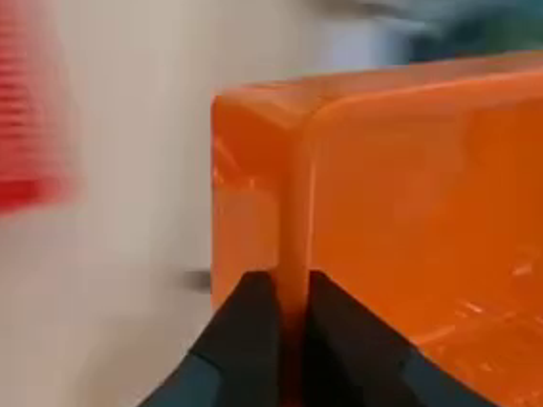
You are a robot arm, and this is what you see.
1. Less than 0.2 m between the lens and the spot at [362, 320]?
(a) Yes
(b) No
(a)
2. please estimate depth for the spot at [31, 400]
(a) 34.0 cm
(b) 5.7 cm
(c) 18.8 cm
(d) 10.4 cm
(a)
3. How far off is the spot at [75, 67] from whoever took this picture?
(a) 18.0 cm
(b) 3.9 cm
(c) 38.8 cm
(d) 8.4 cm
(c)
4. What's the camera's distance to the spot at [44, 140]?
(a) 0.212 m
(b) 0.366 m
(b)
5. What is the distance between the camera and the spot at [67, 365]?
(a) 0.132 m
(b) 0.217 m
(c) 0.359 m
(c)
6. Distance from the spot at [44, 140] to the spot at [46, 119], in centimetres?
1.3 cm
